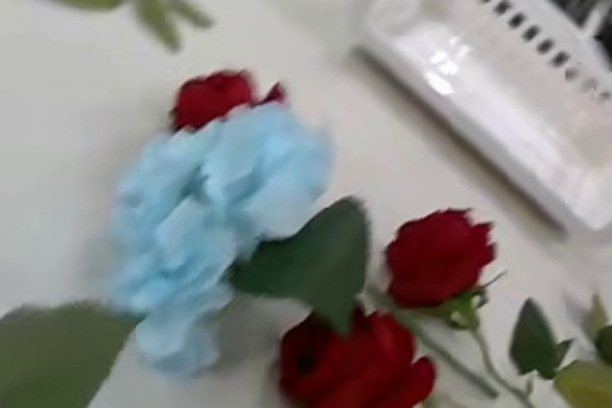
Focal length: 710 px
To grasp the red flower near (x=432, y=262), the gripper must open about 7.9 cm.
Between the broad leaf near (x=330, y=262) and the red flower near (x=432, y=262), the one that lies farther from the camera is the red flower.
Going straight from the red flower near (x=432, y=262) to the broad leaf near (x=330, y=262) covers 16.2 cm.
